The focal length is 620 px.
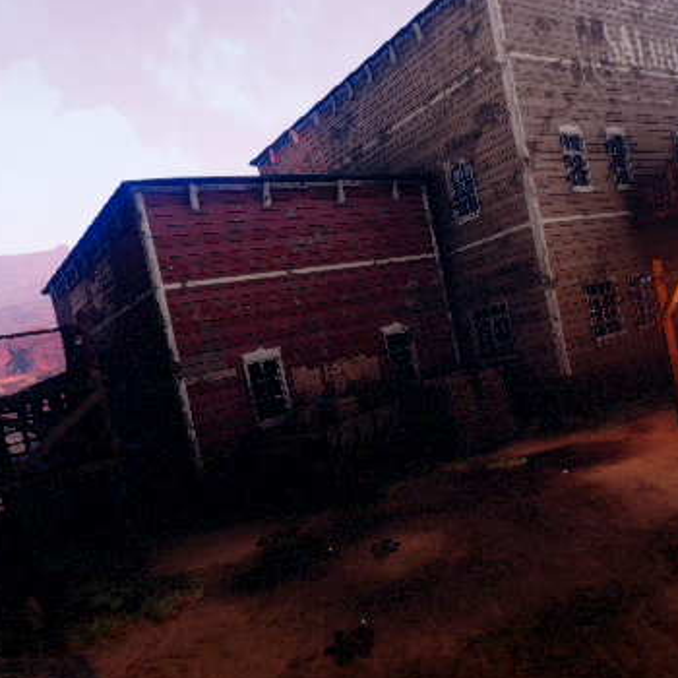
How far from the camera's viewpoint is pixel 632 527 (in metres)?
7.59

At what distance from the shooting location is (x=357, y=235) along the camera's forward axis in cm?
1592

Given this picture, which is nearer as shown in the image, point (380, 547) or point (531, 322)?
point (380, 547)

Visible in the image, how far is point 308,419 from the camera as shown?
12351mm

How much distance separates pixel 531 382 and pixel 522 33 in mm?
8548

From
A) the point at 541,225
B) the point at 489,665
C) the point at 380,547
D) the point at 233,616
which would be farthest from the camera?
the point at 541,225

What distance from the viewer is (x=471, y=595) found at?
6571mm

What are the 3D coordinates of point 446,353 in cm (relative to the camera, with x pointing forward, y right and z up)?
(1705, 293, -46)

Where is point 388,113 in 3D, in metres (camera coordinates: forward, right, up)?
(18.90, 1.43, 6.52)

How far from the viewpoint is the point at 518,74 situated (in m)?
15.6

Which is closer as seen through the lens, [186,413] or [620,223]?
[186,413]

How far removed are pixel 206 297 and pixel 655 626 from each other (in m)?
10.4

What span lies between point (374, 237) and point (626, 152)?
7678 mm

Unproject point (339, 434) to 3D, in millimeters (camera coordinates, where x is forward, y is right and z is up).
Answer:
(11491, 11, -1830)

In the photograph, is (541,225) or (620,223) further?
(620,223)

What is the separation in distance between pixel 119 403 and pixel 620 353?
13.5m

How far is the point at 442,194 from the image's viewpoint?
17.6 m

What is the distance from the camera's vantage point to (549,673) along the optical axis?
481 centimetres

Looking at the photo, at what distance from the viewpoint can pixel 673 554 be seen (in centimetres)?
656

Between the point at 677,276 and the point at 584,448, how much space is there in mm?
3664

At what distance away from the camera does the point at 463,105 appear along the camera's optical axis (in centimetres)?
1660

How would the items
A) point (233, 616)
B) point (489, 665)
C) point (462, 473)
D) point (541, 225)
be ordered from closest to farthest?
point (489, 665) < point (233, 616) < point (462, 473) < point (541, 225)

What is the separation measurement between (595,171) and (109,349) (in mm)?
13705
